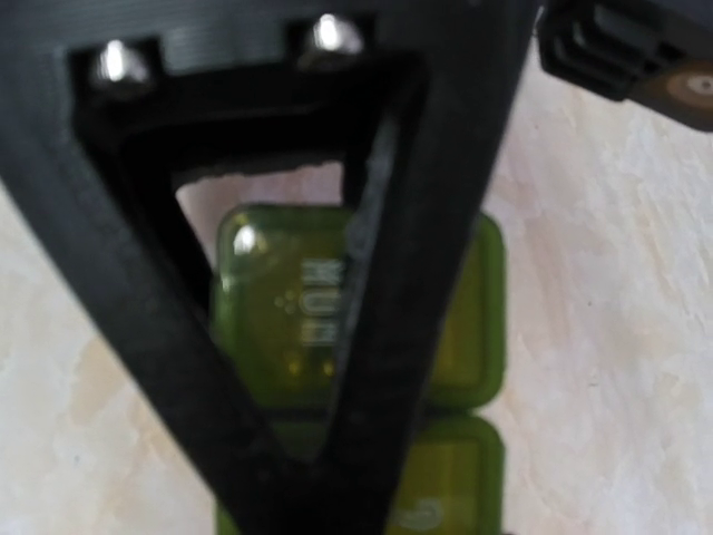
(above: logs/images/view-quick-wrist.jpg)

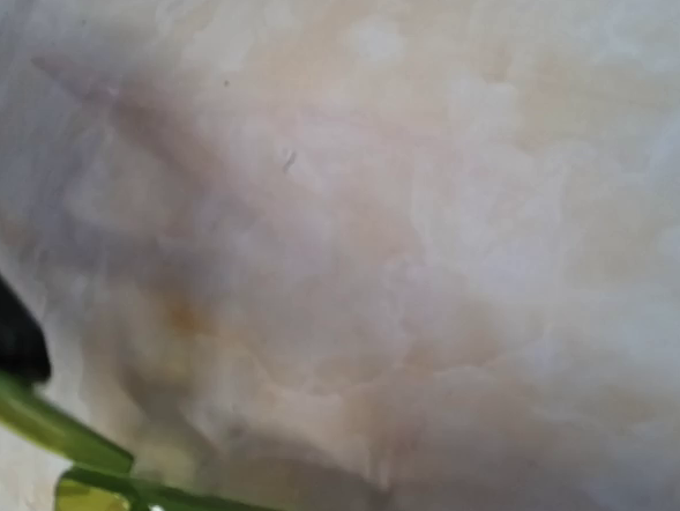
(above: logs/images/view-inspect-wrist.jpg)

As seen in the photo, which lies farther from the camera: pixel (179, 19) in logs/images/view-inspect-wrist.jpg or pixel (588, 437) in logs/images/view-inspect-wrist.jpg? Pixel (179, 19) in logs/images/view-inspect-wrist.jpg
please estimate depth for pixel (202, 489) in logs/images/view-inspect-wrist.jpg 13.2 cm
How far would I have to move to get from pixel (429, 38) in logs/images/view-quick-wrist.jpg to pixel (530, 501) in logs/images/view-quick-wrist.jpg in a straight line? 19.4 cm
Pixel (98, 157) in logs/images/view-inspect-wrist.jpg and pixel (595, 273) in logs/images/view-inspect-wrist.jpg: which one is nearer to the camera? Pixel (595, 273) in logs/images/view-inspect-wrist.jpg
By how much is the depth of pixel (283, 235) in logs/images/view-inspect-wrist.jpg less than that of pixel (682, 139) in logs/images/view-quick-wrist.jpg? 18.9 cm
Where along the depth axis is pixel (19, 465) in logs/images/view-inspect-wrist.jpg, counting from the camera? 16.3 cm
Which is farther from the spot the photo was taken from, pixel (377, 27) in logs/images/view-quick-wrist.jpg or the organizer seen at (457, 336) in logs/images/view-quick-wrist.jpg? The organizer seen at (457, 336) in logs/images/view-quick-wrist.jpg
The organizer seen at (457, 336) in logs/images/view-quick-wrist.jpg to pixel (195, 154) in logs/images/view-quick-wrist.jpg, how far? 5.4 cm
